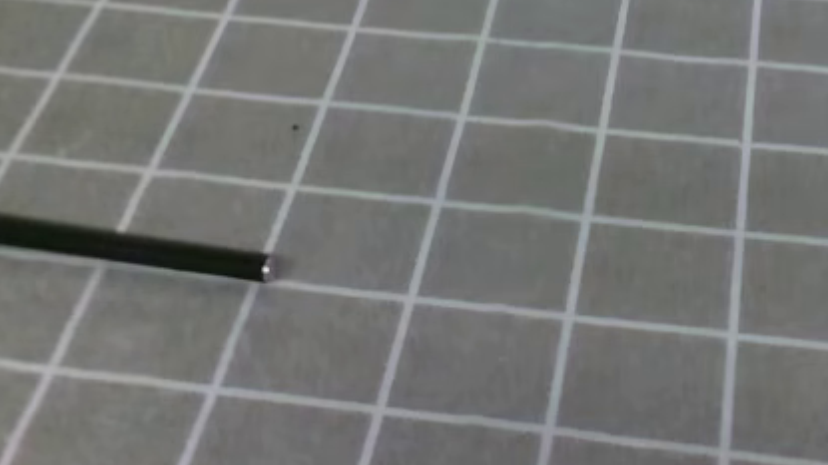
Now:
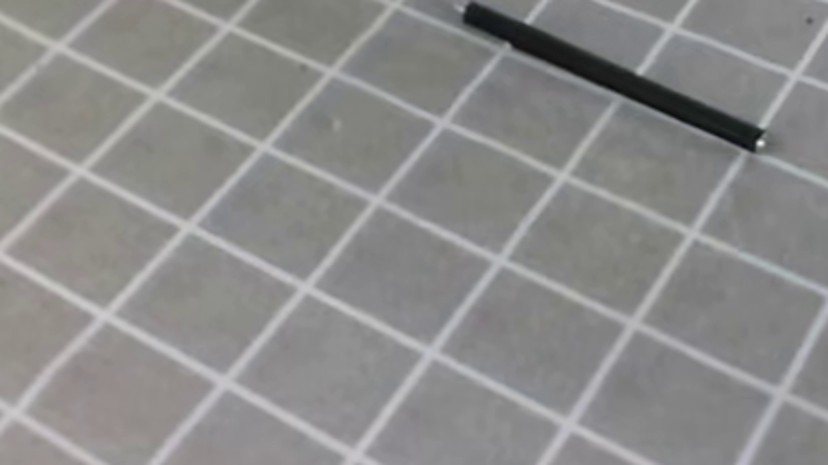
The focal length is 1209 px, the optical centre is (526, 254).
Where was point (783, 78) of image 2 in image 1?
[280, 194]
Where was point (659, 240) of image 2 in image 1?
[177, 409]
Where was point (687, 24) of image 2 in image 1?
[165, 164]
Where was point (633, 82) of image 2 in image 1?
[115, 243]
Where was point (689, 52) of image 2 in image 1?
[173, 193]
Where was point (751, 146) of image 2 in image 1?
[259, 276]
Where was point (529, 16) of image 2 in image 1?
out of view
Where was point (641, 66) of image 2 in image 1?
[122, 222]
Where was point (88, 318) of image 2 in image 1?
out of view
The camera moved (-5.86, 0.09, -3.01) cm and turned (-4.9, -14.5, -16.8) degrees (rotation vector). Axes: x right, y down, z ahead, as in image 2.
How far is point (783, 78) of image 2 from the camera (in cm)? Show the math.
Match in image 1: (280, 194)
Lens distortion: small
Corrected for the turn = (280, 194) rotated by (4.9, 14.5, 16.8) degrees = (627, 69)
Disparity in x = 627 - 783 = -156 px
Pixels from centre = 627 - 526 = 101 px
Depth = (focal length * move right - pixels from centre * move ahead) / disparity = (1209 * (-5.86) - 101 * (-3.01)) / (-156) = (-7084.74 - (-304.01)) / (-156) = -6780.73 / (-156) = 43.5 cm
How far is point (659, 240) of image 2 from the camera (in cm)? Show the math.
Match in image 1: (177, 409)
Lens distortion: small
Corrected for the turn = (177, 409) rotated by (4.9, 14.5, 16.8) degrees = (476, 243)
Disparity in x = 476 - 659 = -183 px
Pixels from centre = 476 - 526 = -50 px
Depth = (focal length * move right - pixels from centre * move ahead) / disparity = (1209 * (-5.86) - (-50) * (-3.01)) / (-183) = (-7084.74 - 150.5) / (-183) = -7235.24 / (-183) = 39.5 cm
